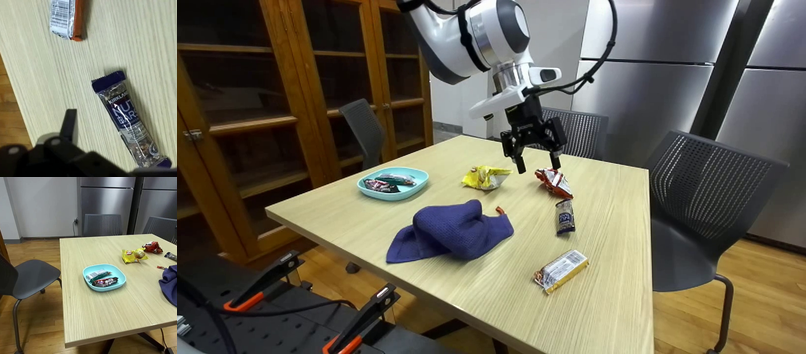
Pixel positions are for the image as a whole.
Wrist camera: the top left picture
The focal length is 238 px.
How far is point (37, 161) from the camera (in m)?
0.112
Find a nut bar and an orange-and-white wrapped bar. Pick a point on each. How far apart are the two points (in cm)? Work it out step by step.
Nut bar: at (131, 119), depth: about 31.5 cm
Orange-and-white wrapped bar: at (64, 8), depth: about 30.0 cm
Difference across the image: about 16.5 cm
Depth difference = 31.5 - 30.0 = 1.5 cm
Distance = sqrt(difference across the image^2 + depth difference^2) = sqrt(16.5^2 + 1.5^2) = 16.6 cm
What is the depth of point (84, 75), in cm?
34.8
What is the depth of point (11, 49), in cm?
38.6
